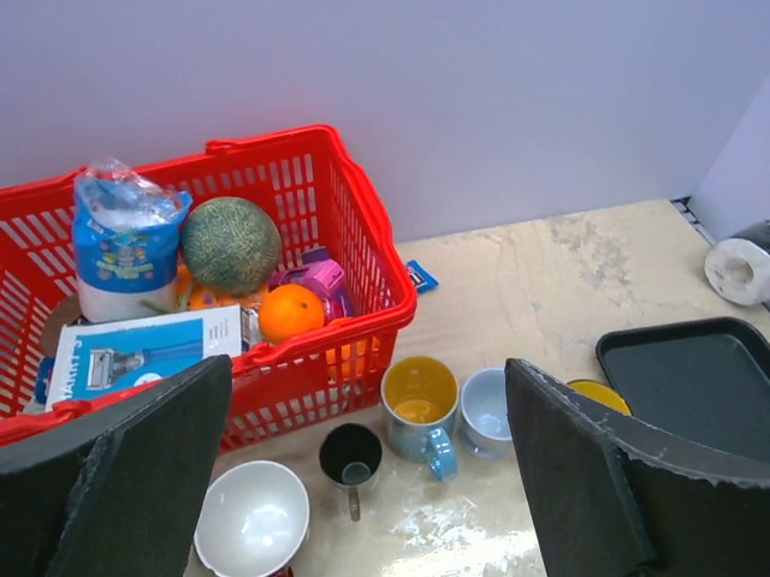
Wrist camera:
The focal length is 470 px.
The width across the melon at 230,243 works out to 0.112 m.
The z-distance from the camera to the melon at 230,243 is 0.531 m.
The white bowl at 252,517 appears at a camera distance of 0.521 m.
